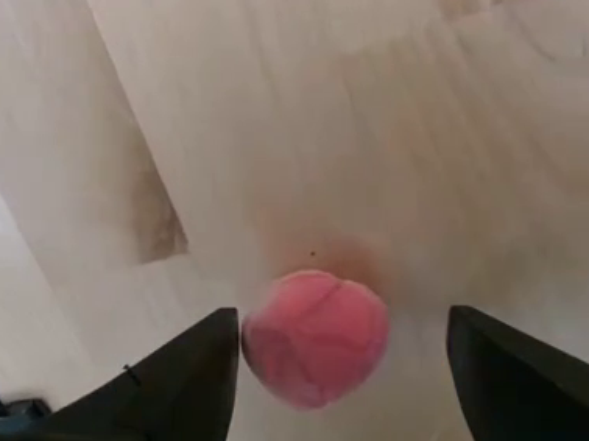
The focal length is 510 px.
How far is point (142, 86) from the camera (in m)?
0.107
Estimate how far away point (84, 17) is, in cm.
10.4
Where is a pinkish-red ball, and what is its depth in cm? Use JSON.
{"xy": [317, 331], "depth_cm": 10.1}
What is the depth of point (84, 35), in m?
0.105
